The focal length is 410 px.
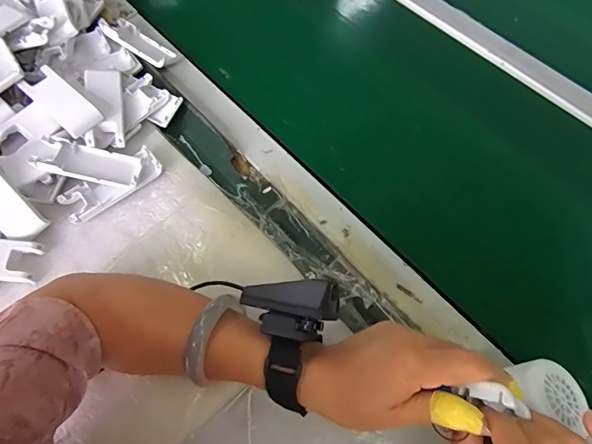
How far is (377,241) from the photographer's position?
416mm

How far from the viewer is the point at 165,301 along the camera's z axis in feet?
1.076

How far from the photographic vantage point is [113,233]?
0.409 meters

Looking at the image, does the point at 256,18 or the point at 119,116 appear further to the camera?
the point at 256,18

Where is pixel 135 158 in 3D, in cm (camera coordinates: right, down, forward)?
(-17.4, -6.8, 43.9)

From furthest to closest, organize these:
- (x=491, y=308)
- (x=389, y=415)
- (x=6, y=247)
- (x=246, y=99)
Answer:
(x=246, y=99) > (x=491, y=308) > (x=6, y=247) > (x=389, y=415)

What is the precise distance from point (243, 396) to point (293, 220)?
6.94 inches

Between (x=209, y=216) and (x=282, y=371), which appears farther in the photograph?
(x=209, y=216)

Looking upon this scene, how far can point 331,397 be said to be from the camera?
271mm

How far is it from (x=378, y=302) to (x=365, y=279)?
0.025 meters

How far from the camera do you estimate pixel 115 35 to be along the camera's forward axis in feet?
1.640

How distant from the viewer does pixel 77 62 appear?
0.501m

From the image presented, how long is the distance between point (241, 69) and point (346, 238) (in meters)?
0.397

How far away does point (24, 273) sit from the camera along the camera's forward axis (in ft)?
1.255

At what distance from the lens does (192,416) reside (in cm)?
33.5

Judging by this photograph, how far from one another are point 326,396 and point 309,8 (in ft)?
2.001

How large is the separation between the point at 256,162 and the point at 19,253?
0.823 feet

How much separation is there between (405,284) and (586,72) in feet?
2.219

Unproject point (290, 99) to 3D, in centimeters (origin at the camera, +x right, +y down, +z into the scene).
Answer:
(-1.1, -22.8, 75.3)

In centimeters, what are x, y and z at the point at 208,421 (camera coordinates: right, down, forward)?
(-7.2, 16.5, 33.7)

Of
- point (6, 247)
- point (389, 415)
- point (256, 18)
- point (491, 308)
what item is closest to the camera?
point (389, 415)

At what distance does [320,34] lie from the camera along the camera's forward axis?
70.2cm

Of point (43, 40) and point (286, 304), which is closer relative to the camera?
point (286, 304)
